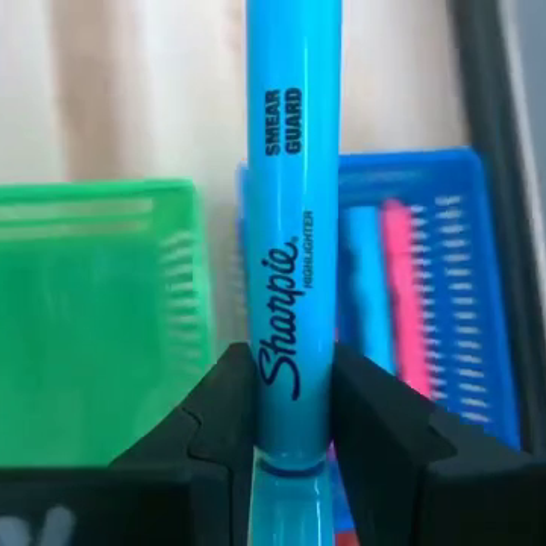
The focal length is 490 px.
Moving forward 27 cm along where it's aimed, does the hand stay short of the square green slatted plastic tray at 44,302?
(1) No
(2) Yes
Answer: 1
The light-blue marker at 293,25: nearer than 4 cm to the end effector's fingertips?
(1) Yes
(2) No
Answer: 2
How far is the square green slatted plastic tray displaced sideways from the gripper fingers?
(1) 10.2 cm to the right
(2) 10.2 cm to the left
Answer: 2
